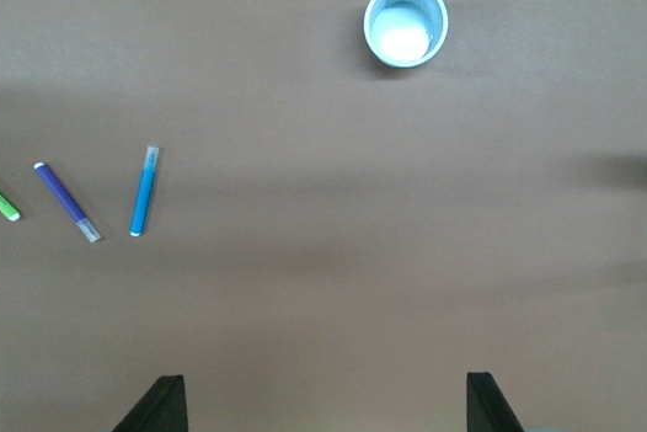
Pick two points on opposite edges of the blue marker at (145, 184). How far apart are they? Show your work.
True span ~ 13.0 cm
Endpoints: (136, 235), (153, 145)
Span in pixels = sqrt((153 - 136)**2 + (235 - 145)**2) = 92 px
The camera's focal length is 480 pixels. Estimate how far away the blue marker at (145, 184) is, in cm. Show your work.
Distance = focal length * true span / span in pixels = 480 * 13.0 / 92 = 67.8 cm
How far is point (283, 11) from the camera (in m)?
0.60
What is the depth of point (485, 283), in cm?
66.3
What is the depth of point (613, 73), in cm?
59.3
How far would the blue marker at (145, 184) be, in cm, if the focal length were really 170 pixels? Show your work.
Distance = focal length * true span / span in pixels = 170 * 13.0 / 92 = 24.0 cm
